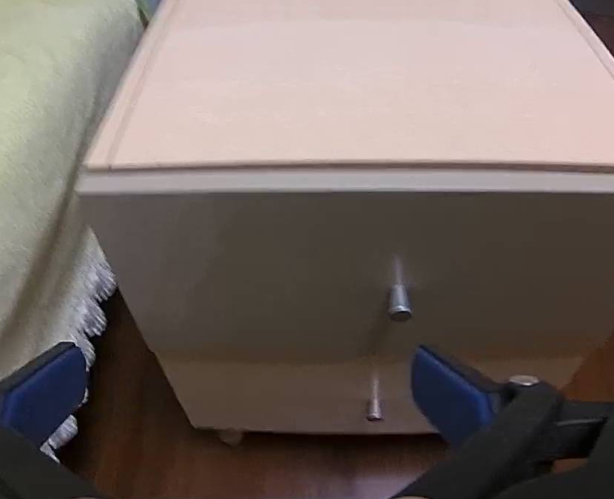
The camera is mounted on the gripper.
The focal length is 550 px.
[INFO] pixel (413, 89) camera range: 0.407 m.
[INFO] pixel (39, 132) camera range: 0.517 m.
[INFO] pixel (477, 283) camera range: 0.405 m.
[INFO] pixel (174, 426) camera range: 0.666 m.
[INFO] pixel (37, 81) camera range: 0.551 m.
[INFO] pixel (562, 431) camera range: 0.089 m.
[INFO] distance pixel (39, 132) to pixel (562, 431): 0.552 m.
